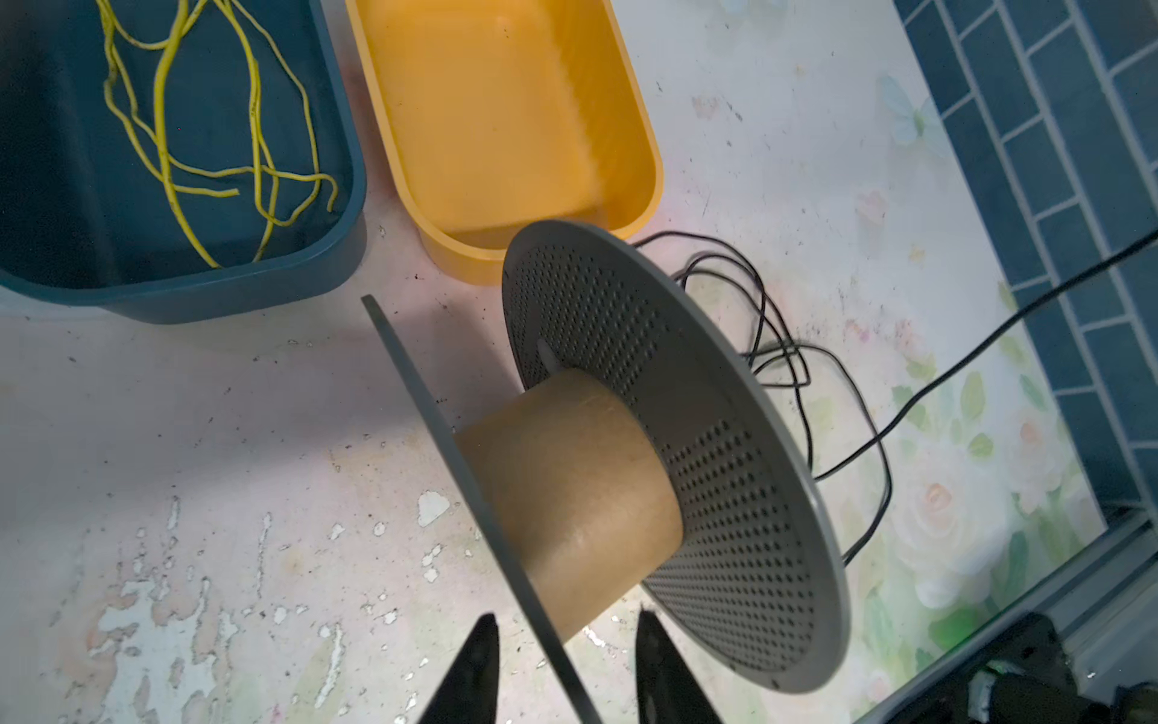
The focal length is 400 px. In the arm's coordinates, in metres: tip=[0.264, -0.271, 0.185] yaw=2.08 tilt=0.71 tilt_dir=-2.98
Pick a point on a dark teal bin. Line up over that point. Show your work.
Dark teal bin: at (94, 245)
Going straight down, the gripper lands at: (559, 631)
Gap right in the image ≈ -0.216 m
Gap up in the image ≈ 0.154 m
Image right, in the arm's axes = (cos(yaw), sin(yaw)) = (cos(2.08), sin(2.08)) = (-0.487, 0.873)
Image up, in the arm's axes = (-sin(yaw), cos(yaw)) = (-0.873, -0.487)
Move = gap right · image right + gap up · image up = -0.216 · (-0.487, 0.873) + 0.154 · (-0.873, -0.487) = (-0.029, -0.264) m
Goal = tip + move = (0.264, -0.271) + (-0.029, -0.264) = (0.235, -0.535) m
Length of the move = √((-0.029)² + (-0.264)²) = 0.266 m
Already lined up (within 0.02 m)? 0.266 ≥ 0.02, so no
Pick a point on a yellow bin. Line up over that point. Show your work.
Yellow bin: at (504, 92)
Going straight down, the gripper lands at: (559, 631)
Gap right in the image ≈ 0.006 m (measured parallel to the ground, though from here the point appears left of the landing spot)
Gap up in the image ≈ 0.306 m
Image right, in the arm's axes = (cos(yaw), sin(yaw)) = (cos(2.08), sin(2.08)) = (-0.487, 0.873)
Image up, in the arm's axes = (-sin(yaw), cos(yaw)) = (-0.873, -0.487)
Move = gap right · image right + gap up · image up = 0.006 · (-0.487, 0.873) + 0.306 · (-0.873, -0.487) = (-0.270, -0.144) m
Goal = tip + move = (0.264, -0.271) + (-0.270, -0.144) = (-0.006, -0.415) m
Length of the move = √((-0.270)² + (-0.144)²) = 0.306 m
Already lined up (within 0.02 m)? 0.306 ≥ 0.02, so no
